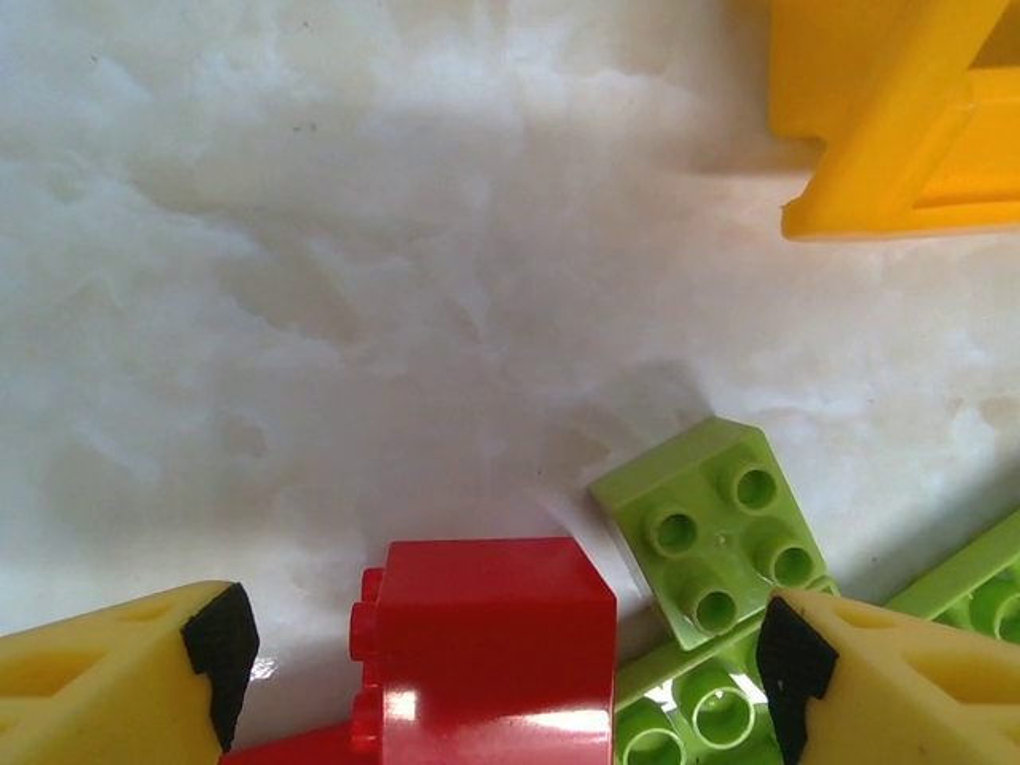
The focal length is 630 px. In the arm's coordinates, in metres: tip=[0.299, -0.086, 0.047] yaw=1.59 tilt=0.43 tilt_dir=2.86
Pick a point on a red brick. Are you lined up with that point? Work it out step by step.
Red brick: pixel (486, 638)
Spot straight below the gripper: (500, 604)
Offset right in the picture ≈ -0.002 m
Offset up in the picture ≈ -0.006 m
Picture right, in the arm's axes = (cos(yaw), sin(yaw)) = (cos(1.59), sin(1.59)) = (-0.019, 1.000)
Picture up, in the arm's axes = (-sin(yaw), cos(yaw)) = (-1.000, -0.019)
Move = offset right * picture right + offset up * picture up = -0.002 * (-0.019, 1.000) + (-0.006) * (-1.000, -0.019) = (0.006, -0.002) m
Target = tip + move = (0.299, -0.086) + (0.006, -0.002) = (0.305, -0.088) m
Distance to move = sqrt(0.006^2 + (-0.002)^2) = 0.006 m
Lined up (within 0.02 m)? 0.006 < 0.02, so yes
